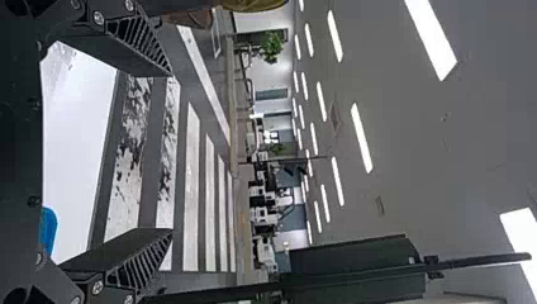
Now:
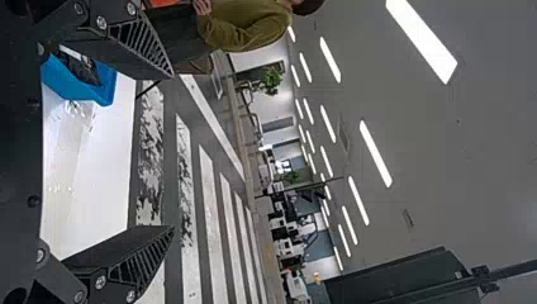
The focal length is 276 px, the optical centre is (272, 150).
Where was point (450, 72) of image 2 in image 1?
[448, 70]
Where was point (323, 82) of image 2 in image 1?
[324, 59]
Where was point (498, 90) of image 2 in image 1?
[488, 95]
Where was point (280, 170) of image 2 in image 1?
[267, 140]
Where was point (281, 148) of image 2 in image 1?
[272, 119]
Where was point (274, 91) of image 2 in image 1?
[273, 60]
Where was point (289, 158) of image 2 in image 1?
[278, 130]
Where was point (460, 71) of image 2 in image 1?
[457, 70]
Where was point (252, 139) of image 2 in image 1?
[244, 105]
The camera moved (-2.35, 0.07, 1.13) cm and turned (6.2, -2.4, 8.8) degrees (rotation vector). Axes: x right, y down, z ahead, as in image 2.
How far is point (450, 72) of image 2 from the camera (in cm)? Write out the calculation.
In image 1: (448, 70)
Lens distortion: small
Without the rotation = (448, 70) rotated by (-6.2, 2.4, -8.8) degrees = (447, 73)
Disparity in x = 447 − 450 = -3 px, too small to triangulate
Estimated depth ≈ 229.8 cm
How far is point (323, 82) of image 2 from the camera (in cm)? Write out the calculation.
In image 1: (324, 59)
Lens distortion: small
Without the rotation = (324, 59) rotated by (-6.2, 2.4, -8.8) degrees = (322, 83)
Disparity in x = 322 − 323 = -1 px, too small to triangulate
Estimated depth ≈ 716.1 cm
